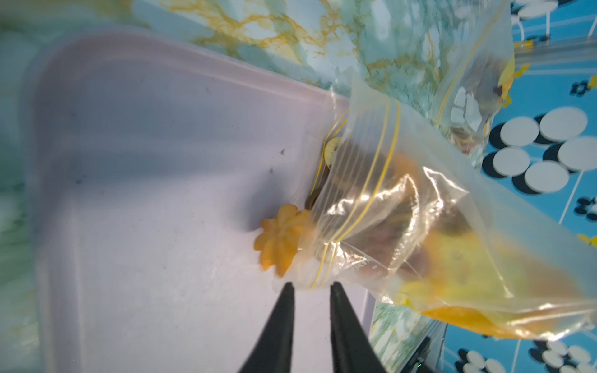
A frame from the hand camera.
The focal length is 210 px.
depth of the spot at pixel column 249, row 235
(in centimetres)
About 14.8 cm
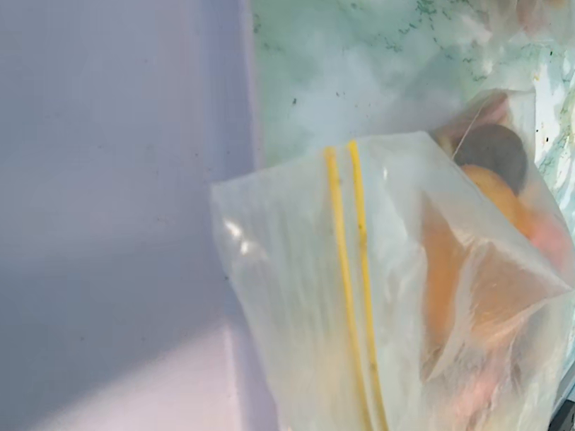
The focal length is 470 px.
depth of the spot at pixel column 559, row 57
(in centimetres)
About 29.7 cm
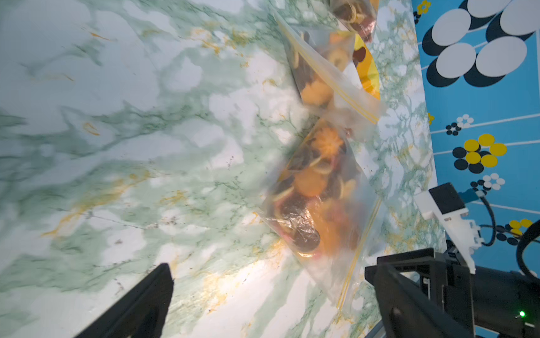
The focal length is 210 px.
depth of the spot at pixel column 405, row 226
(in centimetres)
About 44.0 cm
